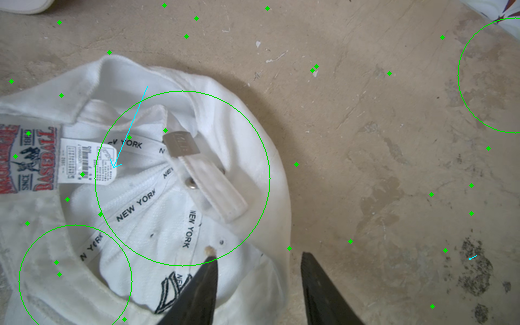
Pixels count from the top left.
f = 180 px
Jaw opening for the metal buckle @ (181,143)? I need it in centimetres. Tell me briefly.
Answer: I'd put it at 1.8 centimeters.
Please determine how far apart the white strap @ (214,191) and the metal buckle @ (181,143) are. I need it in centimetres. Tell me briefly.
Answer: About 4.1 centimeters.
